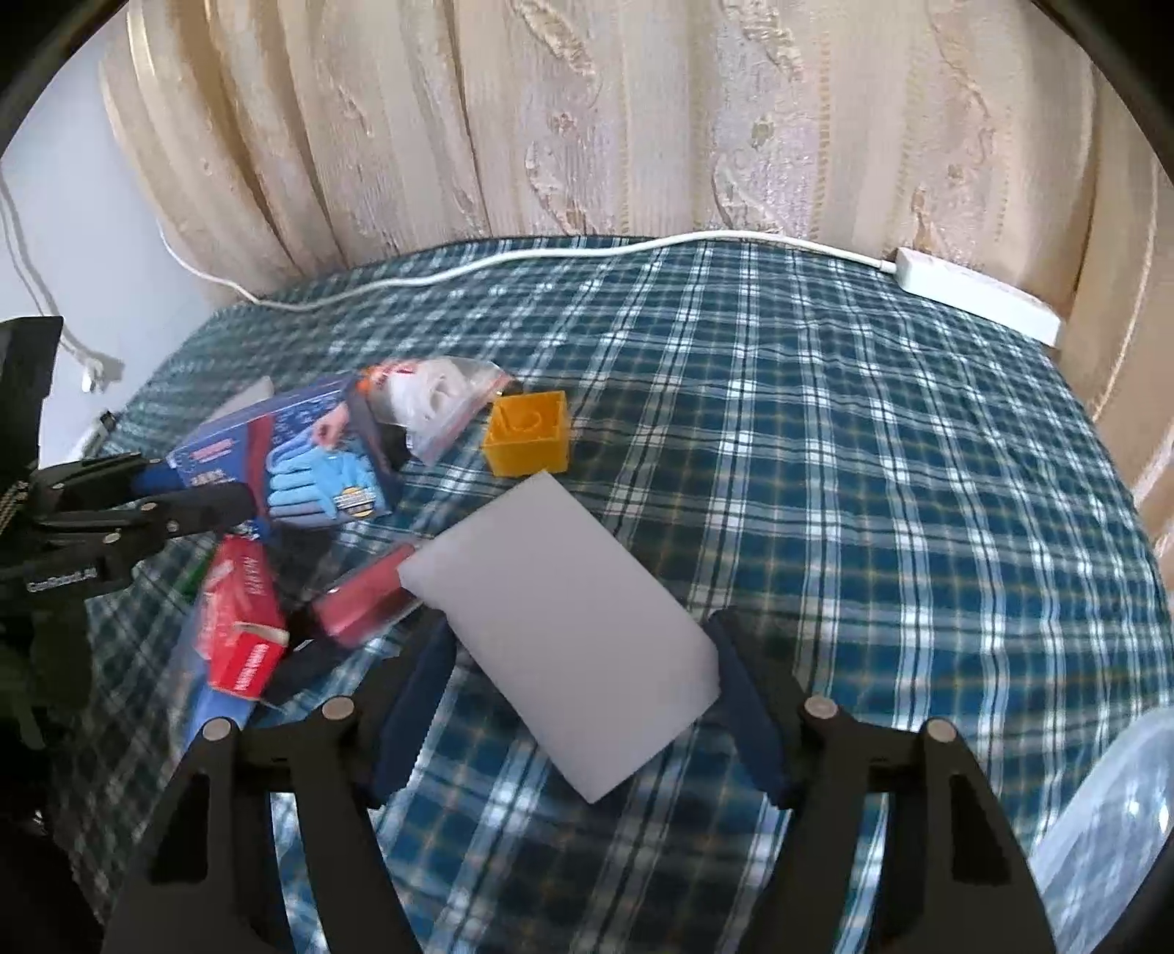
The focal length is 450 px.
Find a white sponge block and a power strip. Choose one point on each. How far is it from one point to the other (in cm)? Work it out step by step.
White sponge block: at (588, 647), depth ≈ 10.2 cm
Power strip: at (935, 279), depth ≈ 24.4 cm
Offset across the image ≈ 35.6 cm
Depth offset = 24.4 − 10.2 = 14.2 cm
Distance = √(offset across the image² + depth offset²) = √(35.6² + 14.2²) = 38.3 cm
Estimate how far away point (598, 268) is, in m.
0.330
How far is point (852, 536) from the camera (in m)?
0.145
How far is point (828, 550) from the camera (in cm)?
14.3
